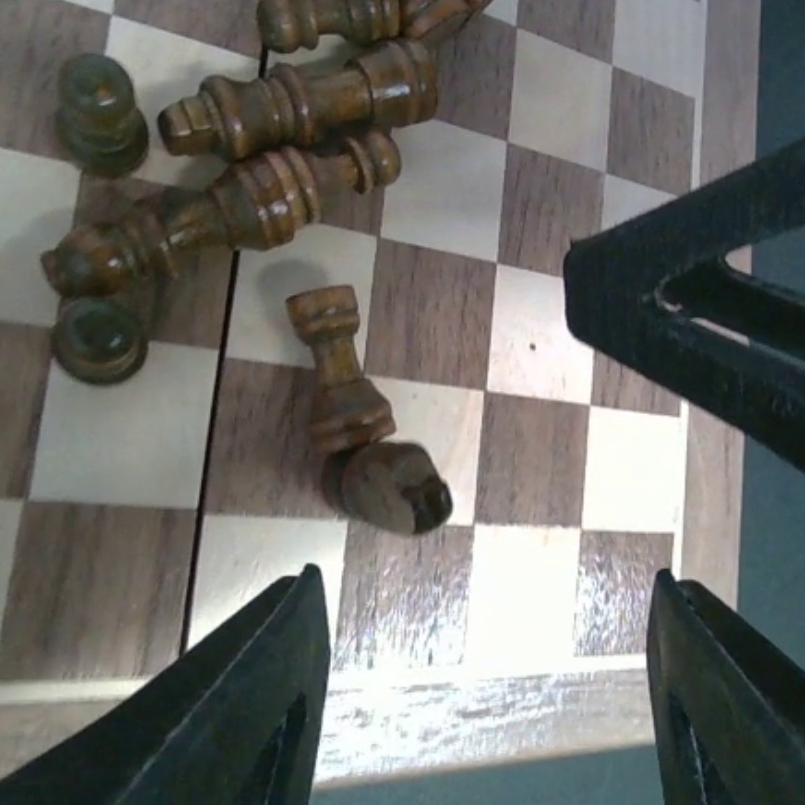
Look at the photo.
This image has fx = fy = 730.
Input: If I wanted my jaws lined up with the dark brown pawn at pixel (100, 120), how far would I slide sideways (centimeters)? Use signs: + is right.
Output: -6.3
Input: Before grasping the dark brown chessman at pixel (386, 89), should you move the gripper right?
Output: no
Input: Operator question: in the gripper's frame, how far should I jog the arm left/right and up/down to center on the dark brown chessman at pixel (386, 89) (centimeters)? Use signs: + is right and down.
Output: -2.2, -5.9
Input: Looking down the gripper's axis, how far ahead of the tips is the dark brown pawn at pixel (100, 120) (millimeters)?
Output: 47
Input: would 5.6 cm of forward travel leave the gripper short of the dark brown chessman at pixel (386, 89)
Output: yes
